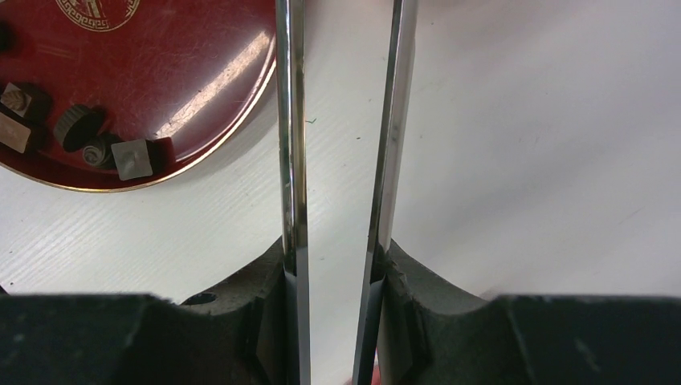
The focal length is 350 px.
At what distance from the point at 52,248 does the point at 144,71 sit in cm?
17.5

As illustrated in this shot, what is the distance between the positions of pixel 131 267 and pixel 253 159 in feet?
0.472

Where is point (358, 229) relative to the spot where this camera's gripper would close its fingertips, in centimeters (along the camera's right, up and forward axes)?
(1.7, -1.1, 11.6)

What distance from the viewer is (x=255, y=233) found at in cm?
27.4

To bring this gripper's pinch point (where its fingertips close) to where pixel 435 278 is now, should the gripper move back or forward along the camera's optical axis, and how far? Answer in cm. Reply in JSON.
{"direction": "back", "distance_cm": 6.0}

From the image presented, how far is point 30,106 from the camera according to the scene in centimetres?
25.4

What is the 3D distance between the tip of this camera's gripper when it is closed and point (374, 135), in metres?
0.121

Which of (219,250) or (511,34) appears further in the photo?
(219,250)

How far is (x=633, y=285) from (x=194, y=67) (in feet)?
1.179

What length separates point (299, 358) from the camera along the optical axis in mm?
108

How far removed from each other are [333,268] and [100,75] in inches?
9.00

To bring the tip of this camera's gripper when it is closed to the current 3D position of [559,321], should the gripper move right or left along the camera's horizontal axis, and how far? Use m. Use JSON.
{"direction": "right", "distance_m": 0.023}

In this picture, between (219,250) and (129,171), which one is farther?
(219,250)

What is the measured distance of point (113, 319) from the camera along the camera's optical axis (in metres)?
0.033

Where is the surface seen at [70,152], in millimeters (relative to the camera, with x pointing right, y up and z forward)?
(-212, 32, 271)

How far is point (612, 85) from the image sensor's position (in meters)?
0.231

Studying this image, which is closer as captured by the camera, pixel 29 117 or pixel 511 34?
pixel 511 34

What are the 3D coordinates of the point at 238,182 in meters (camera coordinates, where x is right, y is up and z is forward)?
(-0.078, 0.009, 0.268)

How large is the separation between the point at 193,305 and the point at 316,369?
25.7 cm

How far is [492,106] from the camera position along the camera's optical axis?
240 mm

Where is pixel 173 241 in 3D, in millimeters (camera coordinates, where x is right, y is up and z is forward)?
(-135, -39, 282)

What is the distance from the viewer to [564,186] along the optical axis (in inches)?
9.69

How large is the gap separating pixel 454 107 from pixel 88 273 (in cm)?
32.7

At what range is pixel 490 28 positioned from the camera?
23.1 centimetres

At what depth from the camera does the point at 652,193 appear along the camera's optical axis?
0.791ft
